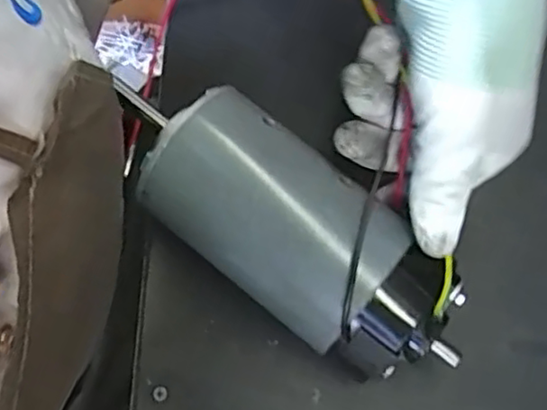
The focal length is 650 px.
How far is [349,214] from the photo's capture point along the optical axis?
0.32 meters

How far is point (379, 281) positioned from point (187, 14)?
0.702 feet

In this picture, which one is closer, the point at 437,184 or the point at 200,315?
the point at 437,184

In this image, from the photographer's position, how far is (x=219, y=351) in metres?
0.36

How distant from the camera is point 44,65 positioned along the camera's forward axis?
0.671 feet

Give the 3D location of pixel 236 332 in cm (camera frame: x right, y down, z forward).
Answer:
(-2.1, 7.2, 36.5)

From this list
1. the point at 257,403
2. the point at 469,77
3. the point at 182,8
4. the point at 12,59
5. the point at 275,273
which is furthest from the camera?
the point at 182,8

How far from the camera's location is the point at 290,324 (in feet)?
1.08

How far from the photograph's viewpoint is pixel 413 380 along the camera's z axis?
1.179ft

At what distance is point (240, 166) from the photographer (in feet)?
1.05

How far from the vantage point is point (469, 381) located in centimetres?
35.9

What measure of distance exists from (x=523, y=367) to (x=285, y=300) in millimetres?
145

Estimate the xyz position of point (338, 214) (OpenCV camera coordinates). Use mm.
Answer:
(32, 5, 315)

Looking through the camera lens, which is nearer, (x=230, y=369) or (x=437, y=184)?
(x=437, y=184)

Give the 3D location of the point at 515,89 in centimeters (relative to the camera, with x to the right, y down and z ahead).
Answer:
(9.6, -4.6, 25.6)

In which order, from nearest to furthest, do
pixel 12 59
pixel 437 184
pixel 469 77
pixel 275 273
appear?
pixel 12 59 < pixel 469 77 < pixel 437 184 < pixel 275 273

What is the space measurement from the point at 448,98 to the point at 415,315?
101mm

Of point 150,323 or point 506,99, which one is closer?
point 506,99

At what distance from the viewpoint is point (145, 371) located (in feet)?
1.19

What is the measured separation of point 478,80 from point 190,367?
0.22m

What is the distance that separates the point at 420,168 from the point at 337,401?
0.15 metres

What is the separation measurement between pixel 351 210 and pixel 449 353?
0.09m

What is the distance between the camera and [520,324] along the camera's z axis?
36.5 centimetres
